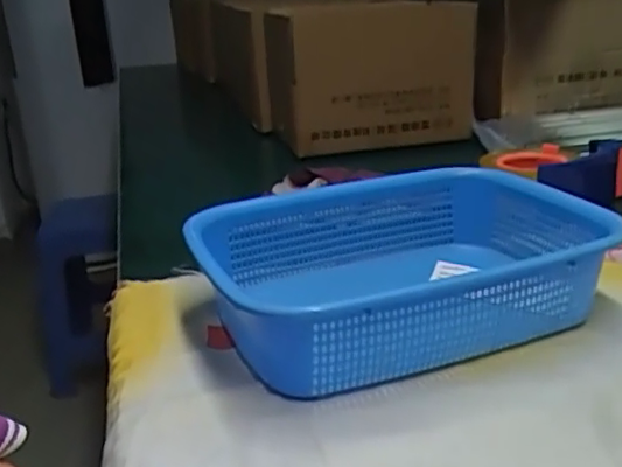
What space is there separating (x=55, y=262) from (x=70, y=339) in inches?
7.96

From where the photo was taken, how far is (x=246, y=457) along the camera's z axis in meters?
0.371

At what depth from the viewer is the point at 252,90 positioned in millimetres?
1123

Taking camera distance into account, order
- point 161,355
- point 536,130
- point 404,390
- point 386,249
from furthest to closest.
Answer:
point 536,130 → point 386,249 → point 161,355 → point 404,390

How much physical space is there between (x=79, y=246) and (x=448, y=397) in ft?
5.023

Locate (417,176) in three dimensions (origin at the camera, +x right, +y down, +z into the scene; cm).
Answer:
(9.5, -5.1, 61.8)

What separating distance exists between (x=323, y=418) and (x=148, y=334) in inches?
6.54

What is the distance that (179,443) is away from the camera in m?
0.381

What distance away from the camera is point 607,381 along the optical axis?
433 mm

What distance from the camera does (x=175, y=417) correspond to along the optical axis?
406 millimetres

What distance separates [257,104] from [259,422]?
31.10 inches

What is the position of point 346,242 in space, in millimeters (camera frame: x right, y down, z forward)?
(31, 8, 612)

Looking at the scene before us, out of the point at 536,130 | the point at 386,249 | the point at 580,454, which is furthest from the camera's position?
the point at 536,130

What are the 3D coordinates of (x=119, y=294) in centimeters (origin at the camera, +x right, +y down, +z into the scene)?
(-16.2, 5.2, 58.3)

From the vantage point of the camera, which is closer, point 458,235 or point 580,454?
point 580,454

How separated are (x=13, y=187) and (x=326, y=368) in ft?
8.393

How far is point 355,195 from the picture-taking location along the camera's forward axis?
60.6 cm

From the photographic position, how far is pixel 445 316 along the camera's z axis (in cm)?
42.3

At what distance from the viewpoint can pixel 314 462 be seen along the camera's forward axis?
14.41 inches

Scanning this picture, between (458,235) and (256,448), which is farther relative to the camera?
(458,235)

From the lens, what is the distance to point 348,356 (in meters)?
0.412

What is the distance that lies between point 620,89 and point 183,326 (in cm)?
84.6

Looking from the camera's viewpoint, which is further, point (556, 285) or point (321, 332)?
point (556, 285)
